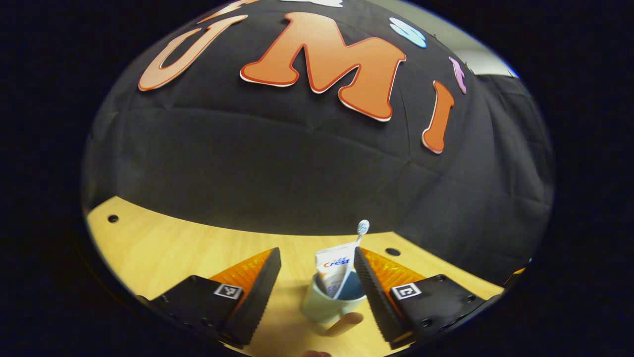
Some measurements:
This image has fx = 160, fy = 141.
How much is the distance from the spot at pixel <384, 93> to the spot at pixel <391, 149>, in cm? 17.7 centimeters
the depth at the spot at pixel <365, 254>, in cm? 12.4 centimeters
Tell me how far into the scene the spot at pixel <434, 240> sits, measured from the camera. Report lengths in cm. 59.0 centimeters
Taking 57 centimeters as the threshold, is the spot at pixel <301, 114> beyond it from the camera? No
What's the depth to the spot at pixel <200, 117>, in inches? 9.4 inches
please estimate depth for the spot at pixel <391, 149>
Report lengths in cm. 39.7 centimeters
